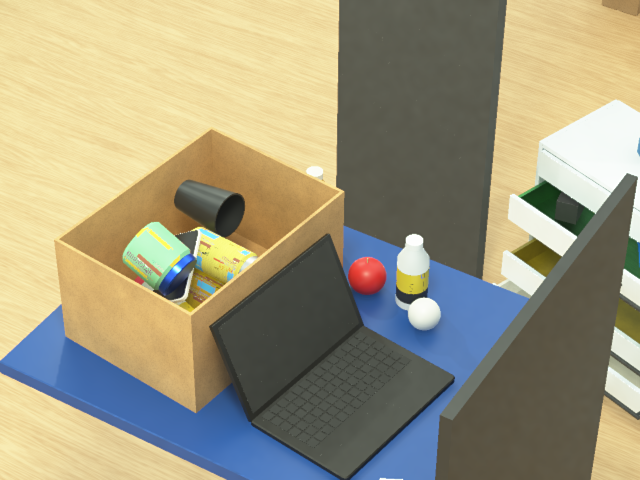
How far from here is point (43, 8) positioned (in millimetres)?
5361

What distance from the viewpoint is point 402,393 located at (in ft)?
9.66

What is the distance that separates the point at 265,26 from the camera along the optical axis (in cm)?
529.4

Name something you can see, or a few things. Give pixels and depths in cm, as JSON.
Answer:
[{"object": "laptop", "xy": [321, 366], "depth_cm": 299.2}, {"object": "ball", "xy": [424, 314], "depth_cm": 304.3}]

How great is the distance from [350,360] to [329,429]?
16.6 centimetres

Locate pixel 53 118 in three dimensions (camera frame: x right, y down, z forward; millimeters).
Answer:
(-745, -340, 4933)

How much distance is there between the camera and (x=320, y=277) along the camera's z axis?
2.99 metres

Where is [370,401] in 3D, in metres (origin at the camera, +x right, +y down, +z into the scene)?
(0.084, 0.268, 2.931)

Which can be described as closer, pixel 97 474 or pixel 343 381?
pixel 343 381

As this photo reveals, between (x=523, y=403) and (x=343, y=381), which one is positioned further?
(x=343, y=381)

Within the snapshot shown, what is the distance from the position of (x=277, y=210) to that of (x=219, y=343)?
1.308ft

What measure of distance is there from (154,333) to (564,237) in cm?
144.2

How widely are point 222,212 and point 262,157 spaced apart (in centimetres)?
12.0

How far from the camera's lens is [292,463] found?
2.84m

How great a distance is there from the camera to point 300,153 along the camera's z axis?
4.82 meters

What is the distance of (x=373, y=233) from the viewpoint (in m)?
4.45

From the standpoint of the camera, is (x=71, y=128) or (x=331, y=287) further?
(x=71, y=128)

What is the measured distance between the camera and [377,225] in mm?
4424
